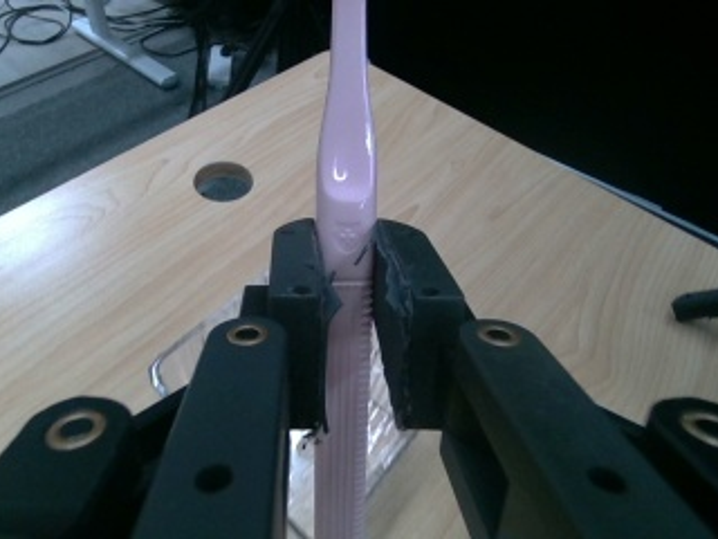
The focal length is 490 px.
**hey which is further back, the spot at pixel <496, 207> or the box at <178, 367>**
The spot at pixel <496, 207>

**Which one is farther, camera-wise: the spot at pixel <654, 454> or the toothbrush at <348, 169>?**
The toothbrush at <348, 169>

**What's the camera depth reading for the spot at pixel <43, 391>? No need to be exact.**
270 mm

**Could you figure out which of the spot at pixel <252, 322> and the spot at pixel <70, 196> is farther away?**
The spot at pixel <70, 196>

